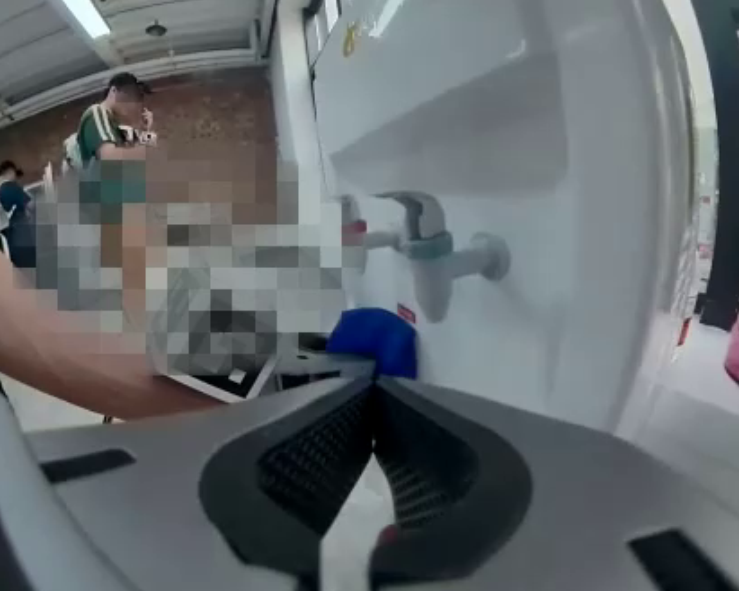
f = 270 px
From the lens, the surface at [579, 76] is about 5.1 cm away.
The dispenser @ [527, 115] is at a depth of 7.5 cm.
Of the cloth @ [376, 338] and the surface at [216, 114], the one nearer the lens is the cloth @ [376, 338].
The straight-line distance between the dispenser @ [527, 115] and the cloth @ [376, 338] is 22.8 cm.
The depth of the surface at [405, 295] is 26.7 cm.
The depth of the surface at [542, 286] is 12.2 cm.
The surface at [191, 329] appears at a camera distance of 15.0 cm.
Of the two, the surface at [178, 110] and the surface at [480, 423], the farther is the surface at [178, 110].
